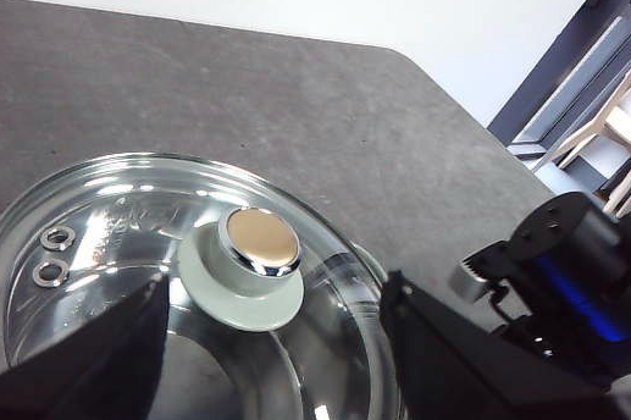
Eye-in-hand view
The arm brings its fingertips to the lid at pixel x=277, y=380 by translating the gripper 0.000 m to the right, 0.198 m down and 0.204 m forward.
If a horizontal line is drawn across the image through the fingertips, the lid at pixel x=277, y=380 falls below it.
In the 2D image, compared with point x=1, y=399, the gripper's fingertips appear higher.
